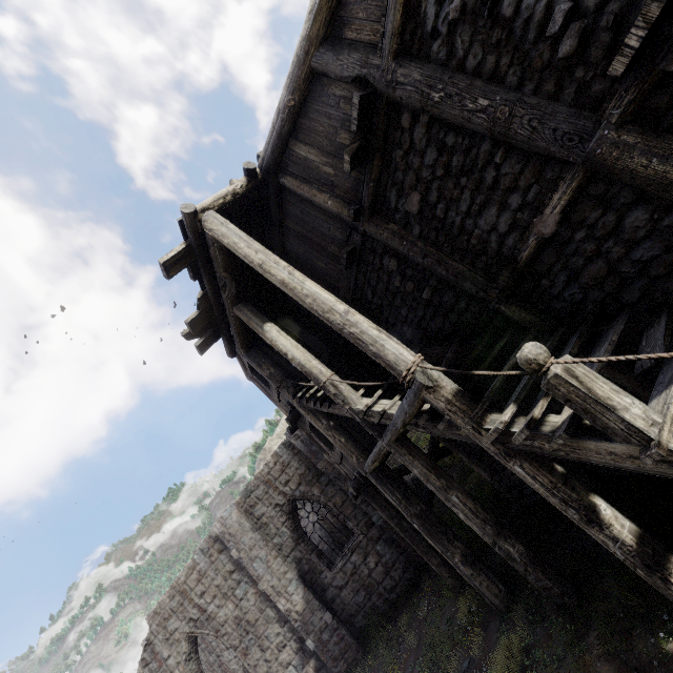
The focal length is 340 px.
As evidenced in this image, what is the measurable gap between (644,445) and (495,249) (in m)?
3.19

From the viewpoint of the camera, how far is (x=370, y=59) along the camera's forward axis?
4711mm

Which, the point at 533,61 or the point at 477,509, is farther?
the point at 477,509

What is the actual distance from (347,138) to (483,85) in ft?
8.16

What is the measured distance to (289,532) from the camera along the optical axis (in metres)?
14.2

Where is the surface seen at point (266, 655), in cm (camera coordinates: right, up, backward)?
(-272, -1243, -1310)

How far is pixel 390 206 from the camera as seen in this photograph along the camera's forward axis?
607cm

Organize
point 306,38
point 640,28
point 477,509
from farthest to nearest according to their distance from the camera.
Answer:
point 477,509, point 306,38, point 640,28

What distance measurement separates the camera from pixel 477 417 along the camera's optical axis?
422cm

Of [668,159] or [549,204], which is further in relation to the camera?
[549,204]

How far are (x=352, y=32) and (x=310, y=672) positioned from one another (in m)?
18.7

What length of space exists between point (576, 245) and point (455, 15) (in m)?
3.05

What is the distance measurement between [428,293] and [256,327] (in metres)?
4.02

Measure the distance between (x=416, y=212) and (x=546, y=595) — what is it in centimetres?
663

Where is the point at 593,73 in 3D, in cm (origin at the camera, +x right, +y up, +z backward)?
(255, 261, -333)

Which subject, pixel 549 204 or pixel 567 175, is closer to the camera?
pixel 567 175

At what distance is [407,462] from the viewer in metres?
6.32

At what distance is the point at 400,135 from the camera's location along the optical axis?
5.17 meters

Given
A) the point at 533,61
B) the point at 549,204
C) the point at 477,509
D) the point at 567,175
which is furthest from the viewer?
the point at 477,509

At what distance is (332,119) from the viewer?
586cm

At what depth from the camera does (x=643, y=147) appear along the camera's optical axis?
328 cm

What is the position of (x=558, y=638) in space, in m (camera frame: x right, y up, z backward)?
(3.36, -4.57, -5.08)

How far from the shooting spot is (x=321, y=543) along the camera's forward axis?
19.0 metres
